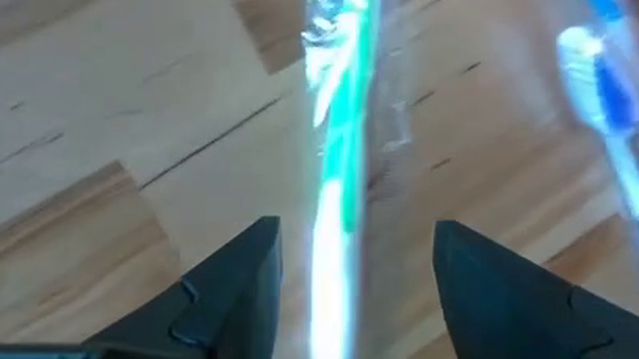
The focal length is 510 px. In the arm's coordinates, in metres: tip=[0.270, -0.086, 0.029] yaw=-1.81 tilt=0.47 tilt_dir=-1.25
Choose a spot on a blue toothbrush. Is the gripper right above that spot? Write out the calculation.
Blue toothbrush: pixel (616, 97)
Spot straight below the gripper: (319, 225)
Gap right in the picture ≈ 0.078 m
Gap up in the picture ≈ 0.031 m
Picture right, in the arm's axes = (cos(yaw), sin(yaw)) = (cos(-1.81), sin(-1.81)) = (-0.237, -0.972)
Picture up, in the arm's axes = (-sin(yaw), cos(yaw)) = (0.972, -0.237)
Move = gap right × picture right + gap up × picture up = 0.078 × (-0.237, -0.972) + 0.031 × (0.972, -0.237) = (0.012, -0.083) m
New position = tip + move = (0.270, -0.086) + (0.012, -0.083) = (0.282, -0.169) m
Distance to move = √(0.012² + (-0.083)²) = 0.084 m
Lined up (within 0.02 m)? 0.084 ≥ 0.02, so no
